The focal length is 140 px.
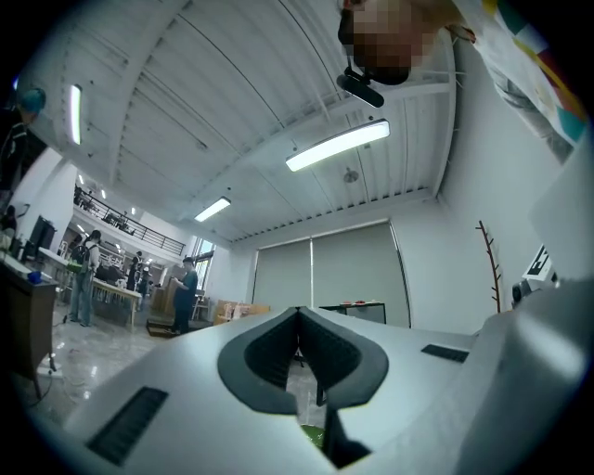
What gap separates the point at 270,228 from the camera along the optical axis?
367.5 cm

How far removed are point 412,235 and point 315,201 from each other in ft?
6.336

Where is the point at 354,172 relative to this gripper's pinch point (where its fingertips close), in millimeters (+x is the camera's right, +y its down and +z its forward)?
(721, -901, 1487)

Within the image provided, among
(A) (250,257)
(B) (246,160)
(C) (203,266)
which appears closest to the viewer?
(B) (246,160)

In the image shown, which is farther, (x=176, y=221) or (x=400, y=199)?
(x=176, y=221)

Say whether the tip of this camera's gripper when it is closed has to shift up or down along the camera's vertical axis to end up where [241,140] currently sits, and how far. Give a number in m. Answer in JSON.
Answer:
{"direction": "up", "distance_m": 1.368}

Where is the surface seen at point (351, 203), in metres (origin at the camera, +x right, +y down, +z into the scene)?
(1.111, -0.720, 2.677)

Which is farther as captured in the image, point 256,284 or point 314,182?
point 256,284

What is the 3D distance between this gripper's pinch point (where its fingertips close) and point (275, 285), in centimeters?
350.5

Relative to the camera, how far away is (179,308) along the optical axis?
199.2 cm

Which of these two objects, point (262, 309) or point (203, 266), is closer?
point (262, 309)

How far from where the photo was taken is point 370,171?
194.1cm

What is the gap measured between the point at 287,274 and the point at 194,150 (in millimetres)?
3065

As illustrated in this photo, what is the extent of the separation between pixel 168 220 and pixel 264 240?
2609mm

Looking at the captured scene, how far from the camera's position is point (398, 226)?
2293mm

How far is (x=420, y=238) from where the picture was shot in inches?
79.04

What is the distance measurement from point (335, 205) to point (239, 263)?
122.66 inches

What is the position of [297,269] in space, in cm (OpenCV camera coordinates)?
(3.3, 71.3, 326.3)

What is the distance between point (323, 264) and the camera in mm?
2985

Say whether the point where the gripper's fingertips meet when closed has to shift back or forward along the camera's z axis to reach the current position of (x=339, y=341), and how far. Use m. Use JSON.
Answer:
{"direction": "back", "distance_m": 0.044}

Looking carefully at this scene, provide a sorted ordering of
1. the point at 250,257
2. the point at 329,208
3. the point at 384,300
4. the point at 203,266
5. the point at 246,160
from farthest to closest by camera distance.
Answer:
the point at 203,266
the point at 250,257
the point at 329,208
the point at 384,300
the point at 246,160

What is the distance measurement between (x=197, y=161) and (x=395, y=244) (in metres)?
3.750

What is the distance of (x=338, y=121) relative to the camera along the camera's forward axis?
1.336m

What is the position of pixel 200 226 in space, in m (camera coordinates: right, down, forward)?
(-2.753, -0.363, 3.621)

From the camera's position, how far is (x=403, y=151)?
153.9 centimetres

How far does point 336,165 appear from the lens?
1.915m

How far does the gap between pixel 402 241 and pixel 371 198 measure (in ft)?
3.259
